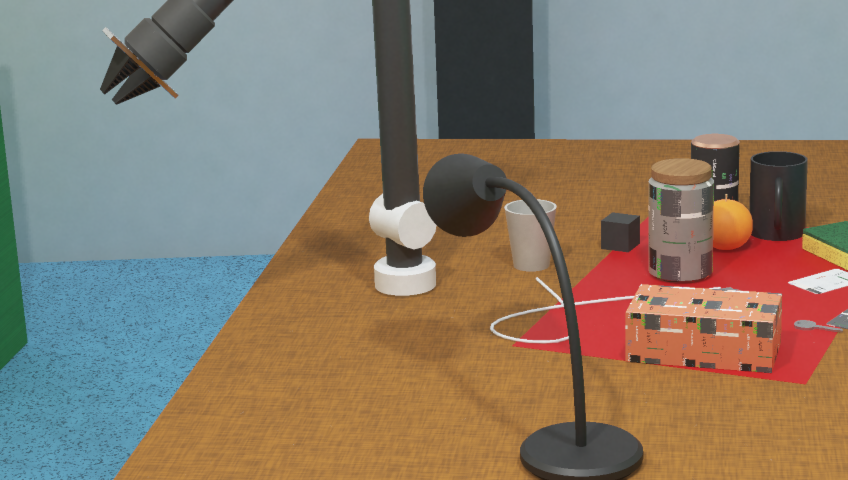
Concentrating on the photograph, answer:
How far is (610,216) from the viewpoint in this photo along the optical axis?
2.387m

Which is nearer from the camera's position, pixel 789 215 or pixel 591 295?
pixel 591 295

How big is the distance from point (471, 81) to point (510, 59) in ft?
0.366

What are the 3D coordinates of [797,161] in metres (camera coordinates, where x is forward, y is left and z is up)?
(2.411, -0.513, 0.108)

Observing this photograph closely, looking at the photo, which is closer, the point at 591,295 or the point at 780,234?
the point at 591,295

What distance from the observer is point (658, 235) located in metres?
2.230

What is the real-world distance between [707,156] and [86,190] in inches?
103.46

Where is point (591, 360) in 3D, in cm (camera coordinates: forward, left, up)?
(200.9, -19.2, -13.8)

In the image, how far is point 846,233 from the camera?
7.596 ft

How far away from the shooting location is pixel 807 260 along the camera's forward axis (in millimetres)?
2307

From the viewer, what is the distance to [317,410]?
6.247 ft

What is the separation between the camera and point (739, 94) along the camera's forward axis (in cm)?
461.4

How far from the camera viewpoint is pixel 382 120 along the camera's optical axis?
7.156ft

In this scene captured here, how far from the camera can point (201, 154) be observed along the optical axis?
4.668 meters

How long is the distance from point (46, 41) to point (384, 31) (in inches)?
103.23

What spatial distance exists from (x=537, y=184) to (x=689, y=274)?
0.502 m

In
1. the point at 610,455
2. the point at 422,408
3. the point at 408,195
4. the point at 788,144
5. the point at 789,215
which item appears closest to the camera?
the point at 610,455

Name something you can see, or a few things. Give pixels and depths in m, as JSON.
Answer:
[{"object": "block", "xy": [620, 232], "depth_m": 2.362}, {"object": "box", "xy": [704, 328], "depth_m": 1.959}]
